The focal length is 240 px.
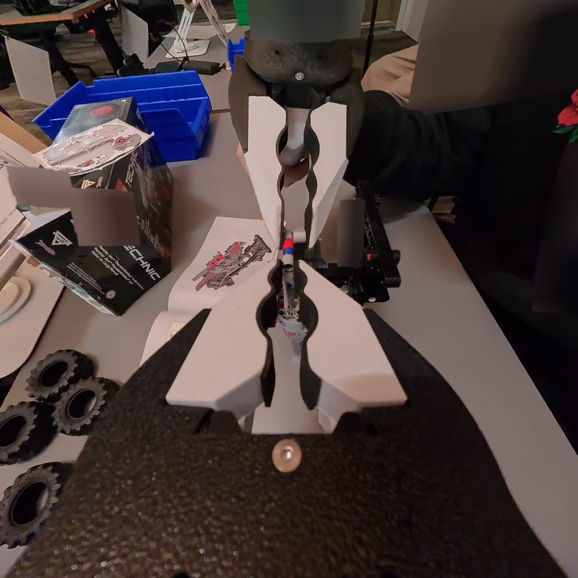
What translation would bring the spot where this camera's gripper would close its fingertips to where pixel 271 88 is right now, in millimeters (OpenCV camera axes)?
(-12, -125, 16)

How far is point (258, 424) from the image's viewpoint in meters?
0.248

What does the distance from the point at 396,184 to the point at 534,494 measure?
0.368 meters

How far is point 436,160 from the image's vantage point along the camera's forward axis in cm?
33.3

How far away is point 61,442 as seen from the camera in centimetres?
25.0

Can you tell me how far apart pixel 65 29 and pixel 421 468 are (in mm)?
6699

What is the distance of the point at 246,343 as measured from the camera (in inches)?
3.20

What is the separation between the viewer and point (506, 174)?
0.911ft

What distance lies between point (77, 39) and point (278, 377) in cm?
647.1

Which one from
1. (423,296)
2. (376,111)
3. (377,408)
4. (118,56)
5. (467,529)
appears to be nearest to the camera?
(467,529)

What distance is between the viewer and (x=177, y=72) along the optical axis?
1.857 feet

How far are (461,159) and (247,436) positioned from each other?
0.427m

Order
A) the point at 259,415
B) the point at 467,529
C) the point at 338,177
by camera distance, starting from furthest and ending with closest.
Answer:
the point at 259,415, the point at 338,177, the point at 467,529

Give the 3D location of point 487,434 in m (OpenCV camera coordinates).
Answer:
(0.189, 0.138, 0.230)

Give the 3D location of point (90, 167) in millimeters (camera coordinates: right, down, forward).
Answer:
(-226, -138, 275)

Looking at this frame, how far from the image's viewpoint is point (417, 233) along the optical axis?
0.379 meters

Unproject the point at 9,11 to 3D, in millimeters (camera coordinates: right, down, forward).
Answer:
(-2452, -2434, 2127)

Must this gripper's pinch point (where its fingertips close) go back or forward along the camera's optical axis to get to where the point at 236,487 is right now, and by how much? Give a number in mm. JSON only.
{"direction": "back", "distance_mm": 107}

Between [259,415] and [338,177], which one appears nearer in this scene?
[338,177]

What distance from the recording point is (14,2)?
1983mm

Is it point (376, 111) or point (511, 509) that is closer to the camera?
point (511, 509)

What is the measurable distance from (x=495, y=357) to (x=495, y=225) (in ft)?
0.534

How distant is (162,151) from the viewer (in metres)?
0.521

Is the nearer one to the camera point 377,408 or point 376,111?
point 377,408

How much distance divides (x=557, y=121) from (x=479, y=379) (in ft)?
0.848

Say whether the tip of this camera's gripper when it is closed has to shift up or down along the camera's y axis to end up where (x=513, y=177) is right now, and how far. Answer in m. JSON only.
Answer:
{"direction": "up", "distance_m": 0.110}

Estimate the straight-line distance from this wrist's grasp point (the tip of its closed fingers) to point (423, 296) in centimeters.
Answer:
24.2
